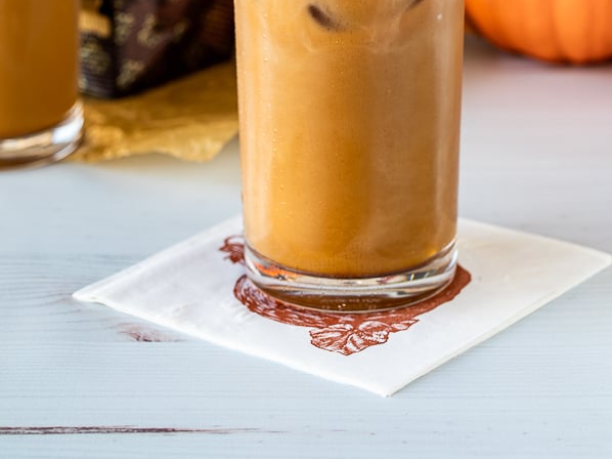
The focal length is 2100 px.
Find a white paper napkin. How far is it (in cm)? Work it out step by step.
Location: (350, 338)
Edge pixels: (74, 297), (608, 263)
Apparent span = sqrt((608 - 74)^2 + (297 - 263)^2) = 535 px
Real span: about 16.2 cm
Distance from the camera = focal length * real span / apparent span = 2100 * 16.2 / 535 = 63.6 cm
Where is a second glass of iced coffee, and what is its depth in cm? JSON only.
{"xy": [351, 39], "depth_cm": 61.6}
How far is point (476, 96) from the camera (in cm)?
81.9
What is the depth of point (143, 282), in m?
0.652
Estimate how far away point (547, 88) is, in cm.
83.3
